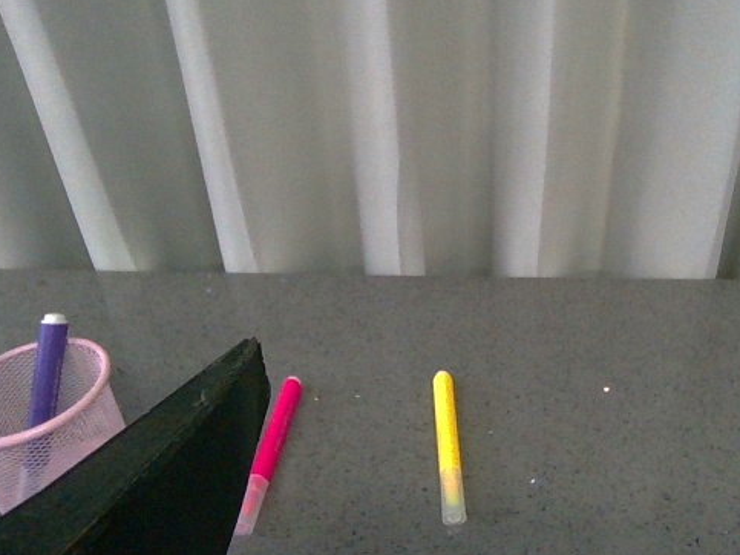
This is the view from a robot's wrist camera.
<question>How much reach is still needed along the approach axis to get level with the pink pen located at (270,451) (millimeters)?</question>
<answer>218 mm.</answer>
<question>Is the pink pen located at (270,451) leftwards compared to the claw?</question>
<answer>Yes.</answer>
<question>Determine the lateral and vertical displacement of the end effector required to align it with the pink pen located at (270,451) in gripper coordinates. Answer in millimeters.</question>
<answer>Left: 143 mm, down: 289 mm.</answer>
